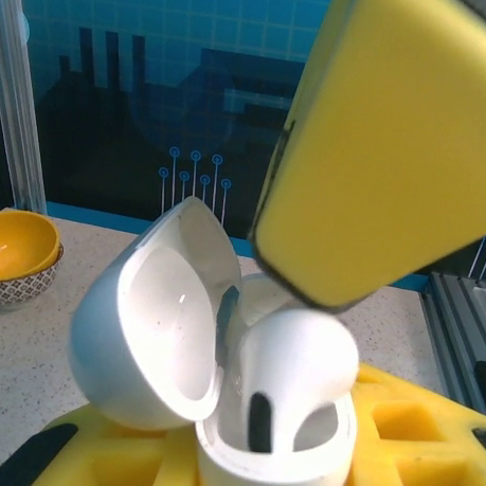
- Does the white earbud measure less than 3.3 centimeters from side to side? Format: JSON
- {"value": true}
- Give me the depth of the lid. Use cm. Round it. Format: JSON
- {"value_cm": 5}
